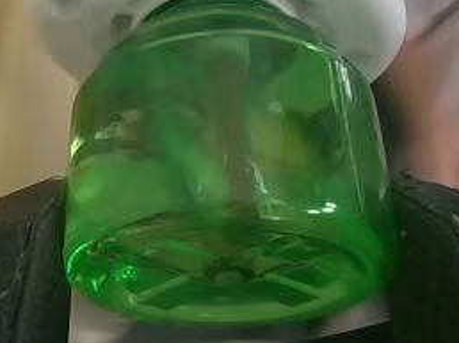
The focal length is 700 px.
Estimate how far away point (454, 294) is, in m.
0.070
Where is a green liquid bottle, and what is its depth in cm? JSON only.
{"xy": [230, 176], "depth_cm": 7.5}
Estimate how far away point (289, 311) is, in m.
0.096
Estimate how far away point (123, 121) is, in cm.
8.2
